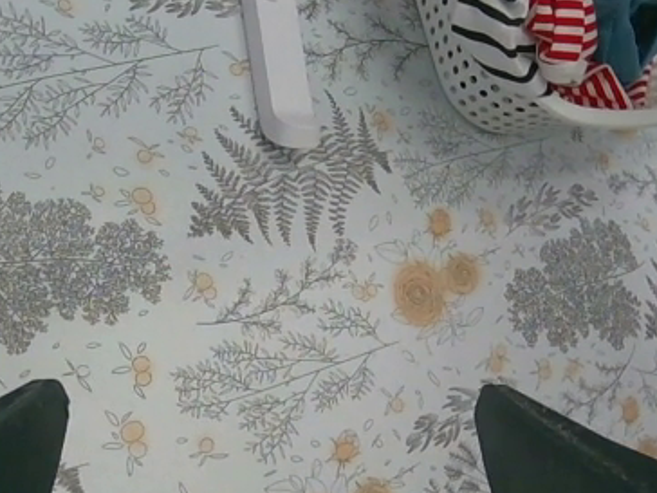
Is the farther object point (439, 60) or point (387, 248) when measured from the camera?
point (439, 60)

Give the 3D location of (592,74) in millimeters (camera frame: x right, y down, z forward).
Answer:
(181, -117, 513)

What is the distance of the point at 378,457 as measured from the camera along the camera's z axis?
0.438 m

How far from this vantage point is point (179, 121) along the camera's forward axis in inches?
16.74

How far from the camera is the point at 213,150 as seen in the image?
1.417 feet

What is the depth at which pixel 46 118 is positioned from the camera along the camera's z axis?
0.385m

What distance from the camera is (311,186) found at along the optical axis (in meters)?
0.461

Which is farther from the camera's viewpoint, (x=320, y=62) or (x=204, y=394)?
(x=320, y=62)

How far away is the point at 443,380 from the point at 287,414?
0.119m

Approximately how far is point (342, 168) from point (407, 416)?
167 mm

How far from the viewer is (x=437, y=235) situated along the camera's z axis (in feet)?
1.652

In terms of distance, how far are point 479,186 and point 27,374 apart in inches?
13.36

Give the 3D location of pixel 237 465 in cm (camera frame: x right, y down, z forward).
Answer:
(-5.2, 12.4, 39.1)

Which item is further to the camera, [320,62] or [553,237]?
[553,237]

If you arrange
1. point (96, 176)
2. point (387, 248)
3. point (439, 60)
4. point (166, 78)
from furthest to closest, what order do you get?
point (439, 60)
point (387, 248)
point (166, 78)
point (96, 176)

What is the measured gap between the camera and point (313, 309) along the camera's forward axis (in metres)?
0.440

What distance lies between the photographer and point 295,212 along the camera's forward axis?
0.450 m

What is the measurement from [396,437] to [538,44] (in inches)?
9.97

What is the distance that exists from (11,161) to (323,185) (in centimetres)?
19.1

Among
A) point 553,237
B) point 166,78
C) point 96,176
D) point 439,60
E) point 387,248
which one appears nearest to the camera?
point 96,176

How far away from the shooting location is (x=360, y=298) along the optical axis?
45.9cm

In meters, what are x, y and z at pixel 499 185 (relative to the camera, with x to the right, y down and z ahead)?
(0.126, -0.045, 0.544)

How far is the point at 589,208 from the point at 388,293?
0.215 metres
